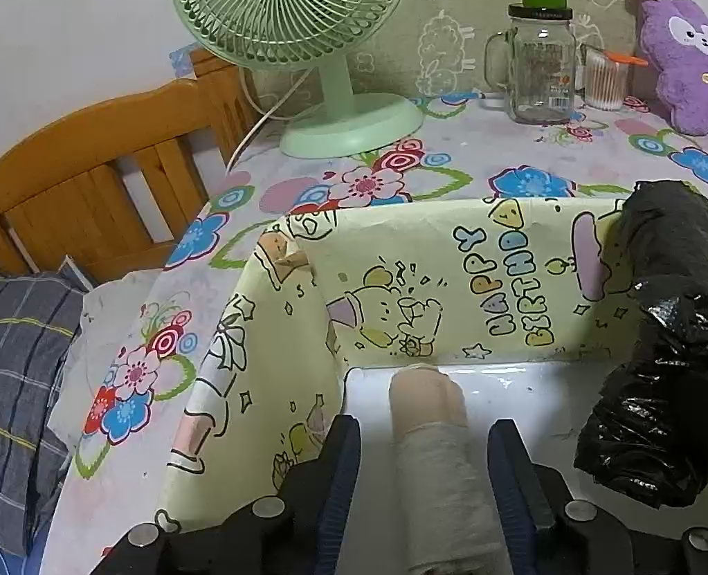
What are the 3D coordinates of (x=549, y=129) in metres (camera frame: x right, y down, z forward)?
(0.213, -0.183, 0.419)

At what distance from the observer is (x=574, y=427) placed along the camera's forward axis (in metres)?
0.164

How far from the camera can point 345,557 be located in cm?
14.7

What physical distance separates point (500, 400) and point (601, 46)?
56.1cm

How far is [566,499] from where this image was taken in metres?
0.070

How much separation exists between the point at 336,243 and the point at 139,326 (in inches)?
8.53

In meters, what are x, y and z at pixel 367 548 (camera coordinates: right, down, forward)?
(0.002, 0.104, 0.148)

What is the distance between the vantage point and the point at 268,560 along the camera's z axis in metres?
0.064

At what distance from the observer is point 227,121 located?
0.570 m

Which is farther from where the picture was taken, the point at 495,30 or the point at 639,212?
the point at 495,30

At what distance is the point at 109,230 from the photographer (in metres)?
0.733

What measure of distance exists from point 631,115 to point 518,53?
0.186 m

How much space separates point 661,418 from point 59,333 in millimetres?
831

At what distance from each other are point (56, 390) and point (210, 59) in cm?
57.1

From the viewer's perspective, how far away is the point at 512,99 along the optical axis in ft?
1.403

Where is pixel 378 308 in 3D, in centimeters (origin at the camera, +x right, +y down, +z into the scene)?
(1.0, 0.9, 17.7)

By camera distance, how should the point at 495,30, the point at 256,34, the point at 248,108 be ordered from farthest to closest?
the point at 248,108 → the point at 495,30 → the point at 256,34

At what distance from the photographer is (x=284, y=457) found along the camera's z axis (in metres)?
0.134

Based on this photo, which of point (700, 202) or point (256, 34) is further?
point (256, 34)

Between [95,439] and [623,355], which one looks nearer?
[623,355]

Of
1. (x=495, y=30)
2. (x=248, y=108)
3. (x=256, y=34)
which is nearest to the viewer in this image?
(x=256, y=34)

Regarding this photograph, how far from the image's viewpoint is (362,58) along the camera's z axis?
537 mm

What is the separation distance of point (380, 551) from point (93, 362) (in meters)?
0.395
